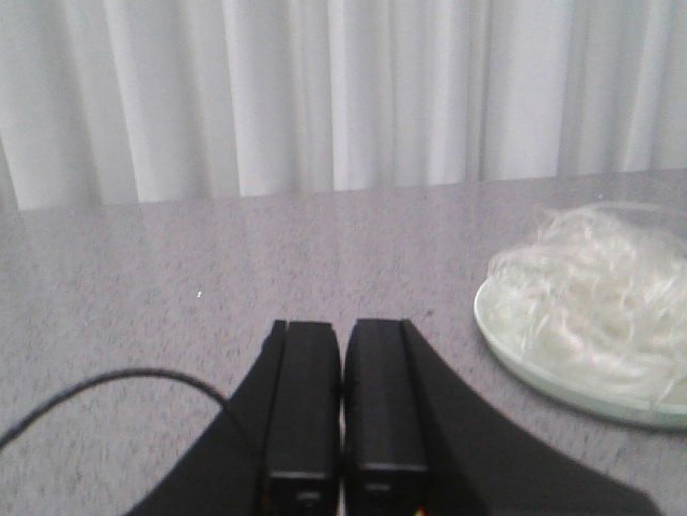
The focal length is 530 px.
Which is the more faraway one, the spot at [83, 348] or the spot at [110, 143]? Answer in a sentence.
Of the spot at [83, 348] and the spot at [110, 143], the one farther from the camera is the spot at [110, 143].
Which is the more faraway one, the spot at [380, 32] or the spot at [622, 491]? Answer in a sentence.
Of the spot at [380, 32] and the spot at [622, 491], the one farther from the camera is the spot at [380, 32].
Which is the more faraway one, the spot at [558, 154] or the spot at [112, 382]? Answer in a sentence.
Of the spot at [558, 154] and the spot at [112, 382], the one farther from the camera is the spot at [558, 154].
